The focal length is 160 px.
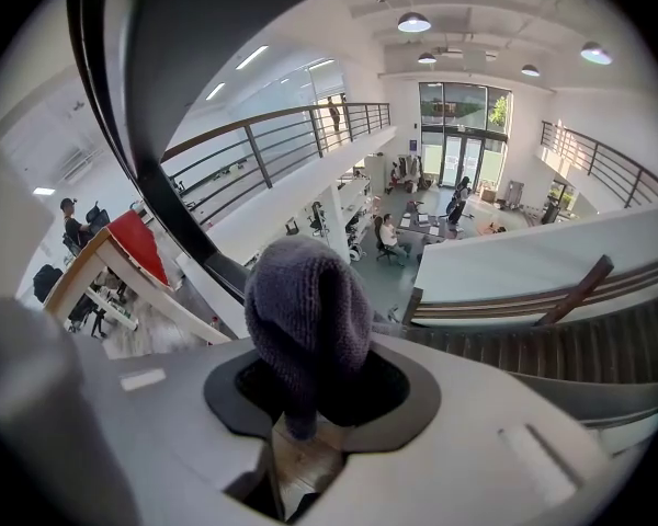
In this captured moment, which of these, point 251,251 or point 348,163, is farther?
point 348,163

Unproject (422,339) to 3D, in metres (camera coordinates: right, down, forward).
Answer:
(1.439, 1.188, 2.271)

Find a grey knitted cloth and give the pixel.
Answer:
(309, 311)

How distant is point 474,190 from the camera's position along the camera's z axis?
16.344 ft

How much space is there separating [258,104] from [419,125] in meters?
5.52

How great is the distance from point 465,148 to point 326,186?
5.92m

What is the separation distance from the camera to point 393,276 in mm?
3639

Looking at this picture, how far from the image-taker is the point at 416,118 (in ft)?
13.85

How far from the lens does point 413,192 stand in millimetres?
5782

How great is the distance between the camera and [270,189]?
1.88 m

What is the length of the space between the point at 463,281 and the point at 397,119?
6106mm

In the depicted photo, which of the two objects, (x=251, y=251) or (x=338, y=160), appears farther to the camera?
(x=338, y=160)

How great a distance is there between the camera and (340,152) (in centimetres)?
263.5

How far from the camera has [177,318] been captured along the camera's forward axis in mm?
419

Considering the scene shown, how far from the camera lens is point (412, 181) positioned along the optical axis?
18.776ft

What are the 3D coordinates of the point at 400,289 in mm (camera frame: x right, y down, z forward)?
(1530, 583, 3389)

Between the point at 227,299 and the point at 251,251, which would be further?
the point at 251,251

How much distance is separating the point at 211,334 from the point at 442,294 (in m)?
2.36
